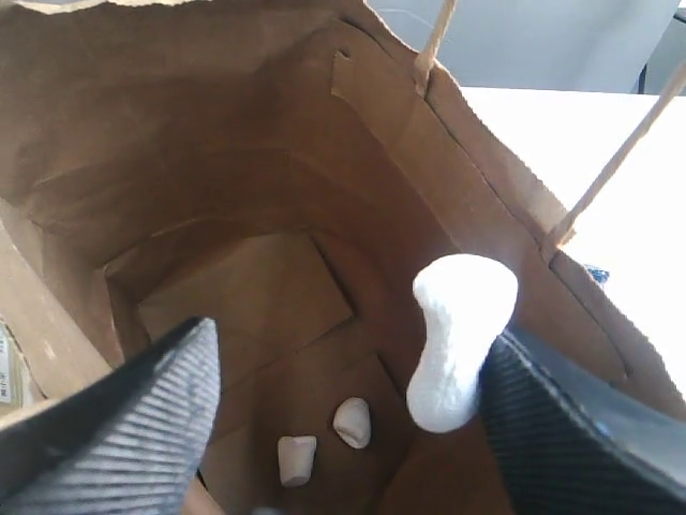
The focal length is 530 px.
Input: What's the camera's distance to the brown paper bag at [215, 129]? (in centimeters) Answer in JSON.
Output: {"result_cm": 27.2}
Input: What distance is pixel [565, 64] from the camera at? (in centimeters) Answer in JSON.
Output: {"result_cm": 68.7}
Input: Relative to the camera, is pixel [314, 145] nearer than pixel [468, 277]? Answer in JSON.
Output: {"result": false}
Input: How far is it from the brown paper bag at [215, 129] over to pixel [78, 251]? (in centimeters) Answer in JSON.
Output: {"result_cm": 11.4}
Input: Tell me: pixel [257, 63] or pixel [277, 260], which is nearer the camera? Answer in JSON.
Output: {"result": "pixel [257, 63]"}
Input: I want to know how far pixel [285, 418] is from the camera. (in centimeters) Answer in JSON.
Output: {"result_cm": 36.4}
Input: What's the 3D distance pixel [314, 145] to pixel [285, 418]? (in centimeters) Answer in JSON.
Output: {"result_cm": 19.4}
